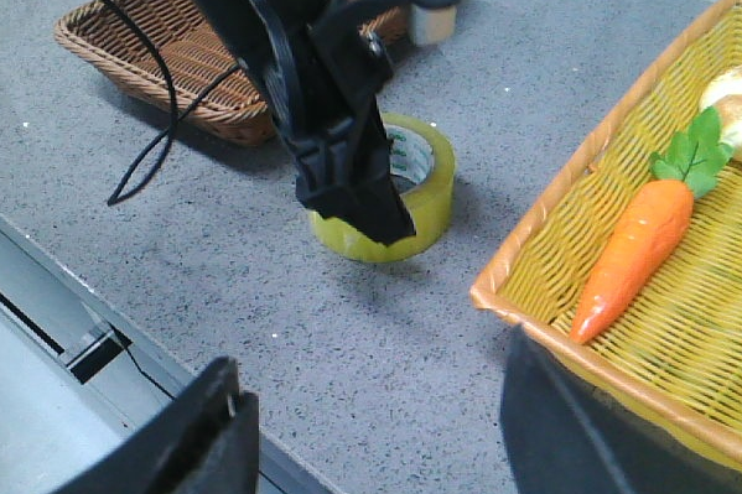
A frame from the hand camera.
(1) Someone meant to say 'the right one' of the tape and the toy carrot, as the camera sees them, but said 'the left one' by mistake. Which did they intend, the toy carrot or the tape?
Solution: the toy carrot
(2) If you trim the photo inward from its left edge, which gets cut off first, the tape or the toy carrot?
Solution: the tape
